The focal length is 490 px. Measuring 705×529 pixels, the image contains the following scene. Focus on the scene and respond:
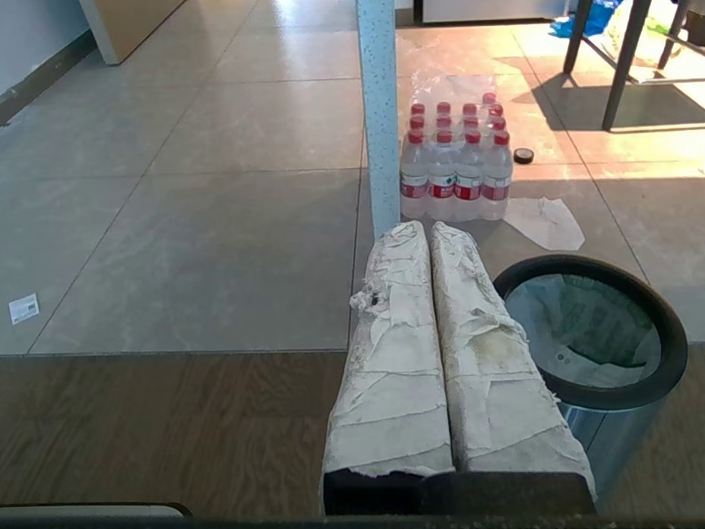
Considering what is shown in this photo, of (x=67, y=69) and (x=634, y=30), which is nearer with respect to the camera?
(x=634, y=30)

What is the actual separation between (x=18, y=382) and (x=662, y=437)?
113.7 cm

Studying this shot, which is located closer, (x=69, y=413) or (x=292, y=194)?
(x=69, y=413)

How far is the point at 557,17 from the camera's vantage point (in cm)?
221.3

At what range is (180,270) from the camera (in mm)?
1137

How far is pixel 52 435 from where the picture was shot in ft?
2.807

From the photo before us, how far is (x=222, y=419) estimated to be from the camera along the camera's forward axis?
848 millimetres

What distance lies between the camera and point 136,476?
0.789 meters

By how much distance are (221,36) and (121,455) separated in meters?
2.021

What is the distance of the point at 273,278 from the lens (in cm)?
109.0

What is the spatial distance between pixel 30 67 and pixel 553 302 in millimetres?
2104

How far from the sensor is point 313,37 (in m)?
2.215

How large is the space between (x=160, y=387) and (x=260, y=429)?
21.6 centimetres

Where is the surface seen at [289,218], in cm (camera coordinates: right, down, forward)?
(-15.5, -11.5, 124.7)

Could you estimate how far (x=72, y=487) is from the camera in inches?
31.01

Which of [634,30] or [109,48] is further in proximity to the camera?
[109,48]

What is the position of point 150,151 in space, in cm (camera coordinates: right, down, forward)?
(-62.0, -34.7, 155.2)

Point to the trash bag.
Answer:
(580,327)
